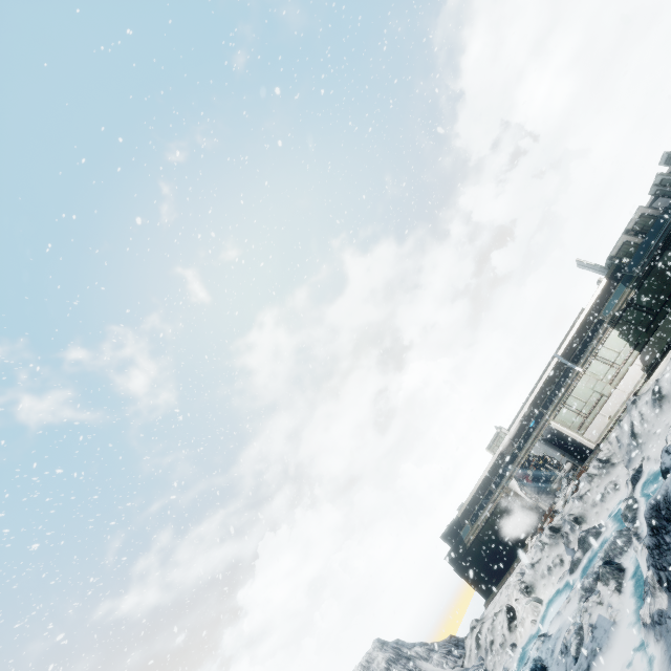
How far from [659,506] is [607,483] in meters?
10.6

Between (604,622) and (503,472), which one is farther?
(503,472)

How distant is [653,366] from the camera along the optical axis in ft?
63.9

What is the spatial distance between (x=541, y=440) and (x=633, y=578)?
40.0 feet

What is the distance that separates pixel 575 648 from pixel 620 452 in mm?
11203

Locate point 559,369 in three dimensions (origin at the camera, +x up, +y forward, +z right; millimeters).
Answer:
(-2453, 24156, 16117)

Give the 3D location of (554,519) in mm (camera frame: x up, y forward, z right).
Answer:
(-11440, 20859, 13591)

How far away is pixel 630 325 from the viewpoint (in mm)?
20078

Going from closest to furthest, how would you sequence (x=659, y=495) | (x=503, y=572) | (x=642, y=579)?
(x=659, y=495), (x=642, y=579), (x=503, y=572)

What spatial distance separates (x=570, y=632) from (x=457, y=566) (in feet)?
52.3

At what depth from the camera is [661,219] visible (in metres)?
19.4

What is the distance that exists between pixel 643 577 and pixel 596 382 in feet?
42.3

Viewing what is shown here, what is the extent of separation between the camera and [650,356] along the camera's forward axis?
19562 mm

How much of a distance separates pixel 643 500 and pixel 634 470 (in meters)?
2.45

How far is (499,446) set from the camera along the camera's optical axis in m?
28.1

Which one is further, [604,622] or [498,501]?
[498,501]

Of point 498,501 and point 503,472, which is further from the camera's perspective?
point 503,472

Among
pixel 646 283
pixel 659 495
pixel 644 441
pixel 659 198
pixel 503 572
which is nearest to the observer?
pixel 659 495

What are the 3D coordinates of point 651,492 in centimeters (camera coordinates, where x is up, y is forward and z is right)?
(-657, 1405, 1324)

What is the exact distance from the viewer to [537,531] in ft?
73.6

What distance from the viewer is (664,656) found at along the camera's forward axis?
7824 mm

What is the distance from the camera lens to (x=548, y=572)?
18.0m

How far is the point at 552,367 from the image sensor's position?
2509cm
